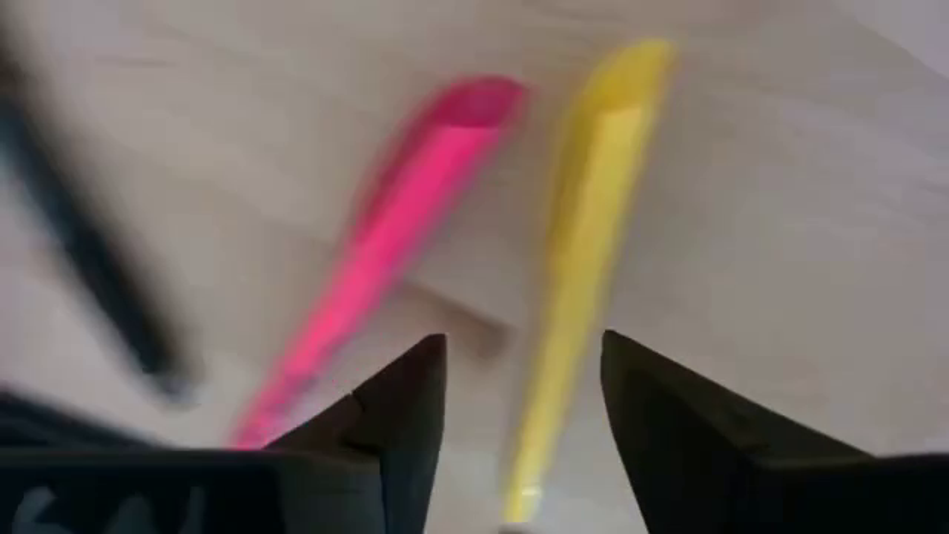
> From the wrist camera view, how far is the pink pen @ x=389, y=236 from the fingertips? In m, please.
0.040 metres
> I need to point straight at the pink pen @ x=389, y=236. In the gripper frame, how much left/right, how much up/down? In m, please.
left: 0.030 metres / up: 0.024 metres
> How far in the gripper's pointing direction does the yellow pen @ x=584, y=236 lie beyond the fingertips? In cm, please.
0.9 centimetres
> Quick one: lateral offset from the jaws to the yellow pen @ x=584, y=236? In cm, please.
right: 1.4 centimetres
